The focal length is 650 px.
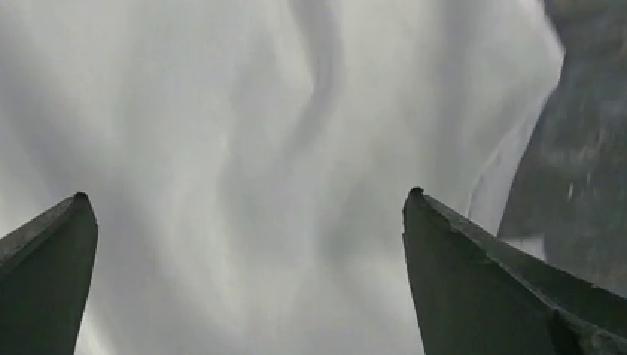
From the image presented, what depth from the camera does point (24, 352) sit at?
4.01 inches

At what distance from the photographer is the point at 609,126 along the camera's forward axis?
252 millimetres

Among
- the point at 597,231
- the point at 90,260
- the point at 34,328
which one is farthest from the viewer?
the point at 597,231

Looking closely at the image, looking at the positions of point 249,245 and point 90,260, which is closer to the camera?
point 90,260

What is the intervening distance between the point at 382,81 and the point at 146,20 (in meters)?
0.102

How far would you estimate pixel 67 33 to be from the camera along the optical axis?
10.57 inches

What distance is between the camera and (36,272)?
0.107m

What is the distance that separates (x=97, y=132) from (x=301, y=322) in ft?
0.383

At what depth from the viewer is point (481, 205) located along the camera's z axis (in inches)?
10.10

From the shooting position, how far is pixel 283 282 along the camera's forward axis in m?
0.264

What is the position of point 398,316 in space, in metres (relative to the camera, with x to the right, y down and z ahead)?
(0.032, 0.054, 0.260)

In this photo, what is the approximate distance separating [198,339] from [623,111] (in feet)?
0.617

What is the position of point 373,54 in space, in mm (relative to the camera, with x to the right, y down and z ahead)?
(23, -49, 258)

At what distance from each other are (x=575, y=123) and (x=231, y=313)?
15.4 centimetres

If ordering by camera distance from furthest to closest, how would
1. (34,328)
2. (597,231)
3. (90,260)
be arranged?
(597,231), (90,260), (34,328)

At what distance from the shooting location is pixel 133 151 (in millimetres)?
268

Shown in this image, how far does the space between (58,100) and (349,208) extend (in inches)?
5.22

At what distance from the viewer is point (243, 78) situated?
0.263m

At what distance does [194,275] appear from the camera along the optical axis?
0.267 m

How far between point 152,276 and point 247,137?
0.232ft

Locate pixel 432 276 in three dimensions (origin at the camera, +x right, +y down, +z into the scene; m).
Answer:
(0.023, 0.019, 0.131)

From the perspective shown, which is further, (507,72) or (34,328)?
(507,72)

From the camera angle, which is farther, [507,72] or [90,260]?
[507,72]
